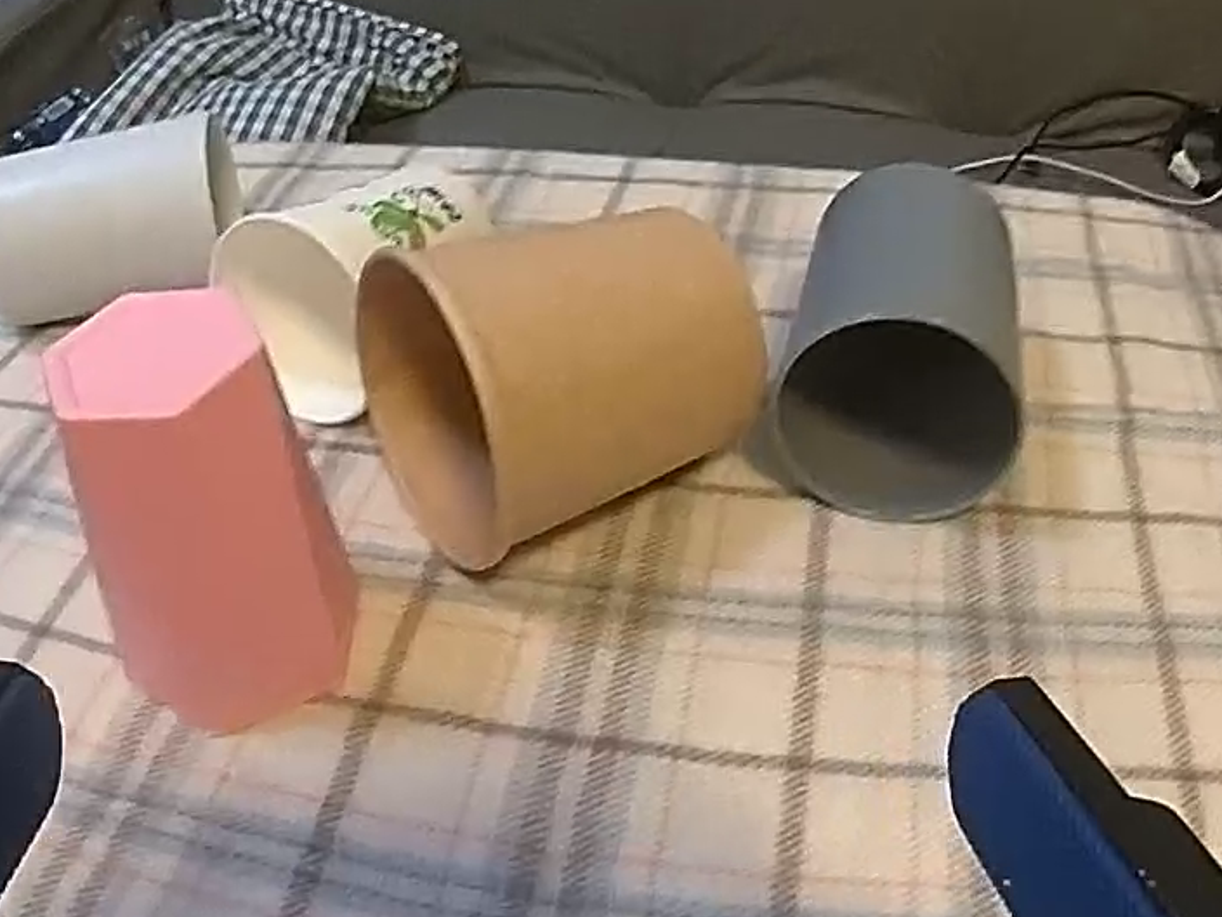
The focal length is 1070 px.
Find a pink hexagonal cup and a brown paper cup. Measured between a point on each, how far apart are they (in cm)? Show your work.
Pink hexagonal cup: pixel (216, 551), depth ≈ 22.6 cm
Brown paper cup: pixel (544, 370), depth ≈ 24.9 cm
Gap across the image ≈ 8.2 cm
Depth gap = 24.9 − 22.6 = 2.3 cm
Distance = √(gap across the image² + depth gap²) = √(8.2² + 2.3²) = 8.5 cm
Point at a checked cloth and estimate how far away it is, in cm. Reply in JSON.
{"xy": [611, 888], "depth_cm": 21.3}
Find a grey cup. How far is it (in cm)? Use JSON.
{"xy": [901, 363], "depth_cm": 33.7}
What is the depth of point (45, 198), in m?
0.371
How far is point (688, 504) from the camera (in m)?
0.307
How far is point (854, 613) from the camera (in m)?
0.268
